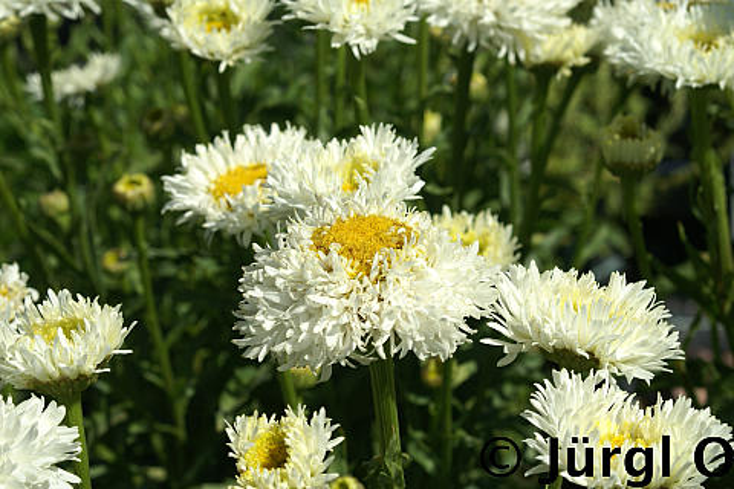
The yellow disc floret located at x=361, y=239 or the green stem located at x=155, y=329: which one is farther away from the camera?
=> Farther: the green stem
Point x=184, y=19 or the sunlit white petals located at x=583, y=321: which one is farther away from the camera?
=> Farther: point x=184, y=19
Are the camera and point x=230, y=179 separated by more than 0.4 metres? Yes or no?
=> Yes.
